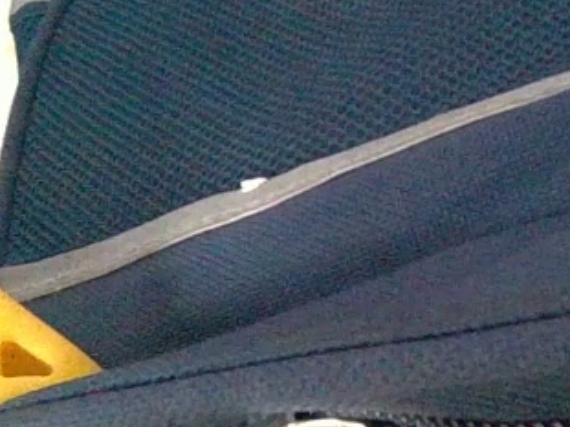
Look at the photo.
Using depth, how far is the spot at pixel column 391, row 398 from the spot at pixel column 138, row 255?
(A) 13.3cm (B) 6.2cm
B
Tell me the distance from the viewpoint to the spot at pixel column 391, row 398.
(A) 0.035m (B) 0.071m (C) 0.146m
B
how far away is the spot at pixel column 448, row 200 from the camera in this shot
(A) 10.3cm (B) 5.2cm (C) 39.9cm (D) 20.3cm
A
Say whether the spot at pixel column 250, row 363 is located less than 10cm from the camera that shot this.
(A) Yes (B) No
A
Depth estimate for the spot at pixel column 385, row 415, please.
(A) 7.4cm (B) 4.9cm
A
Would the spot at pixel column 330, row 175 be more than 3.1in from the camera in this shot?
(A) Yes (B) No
A
